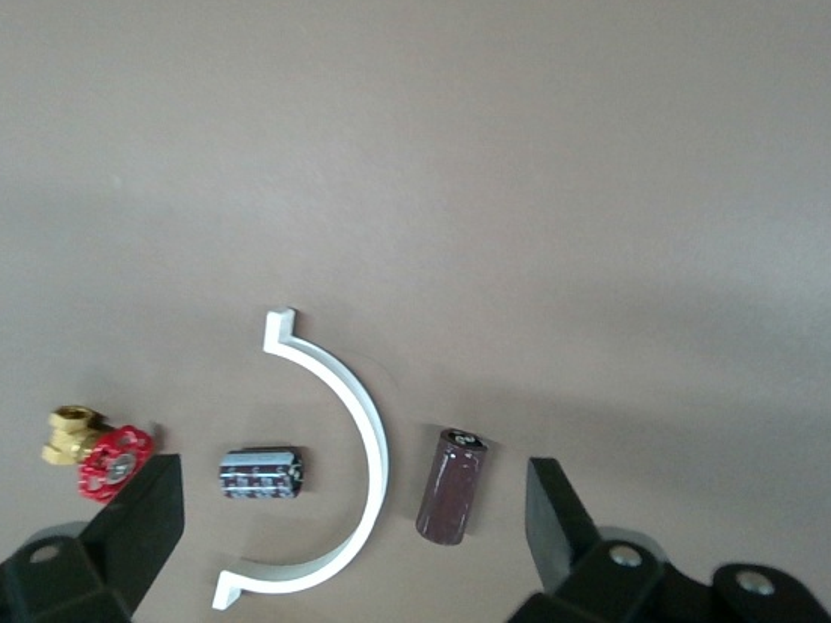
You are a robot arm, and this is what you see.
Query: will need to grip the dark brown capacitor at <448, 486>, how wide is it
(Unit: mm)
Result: roughly 29 mm
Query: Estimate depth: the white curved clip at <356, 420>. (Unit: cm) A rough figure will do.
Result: roughly 35 cm
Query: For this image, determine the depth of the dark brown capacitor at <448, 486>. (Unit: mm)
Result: roughly 344 mm
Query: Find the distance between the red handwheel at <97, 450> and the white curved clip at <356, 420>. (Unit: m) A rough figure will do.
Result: roughly 0.17 m
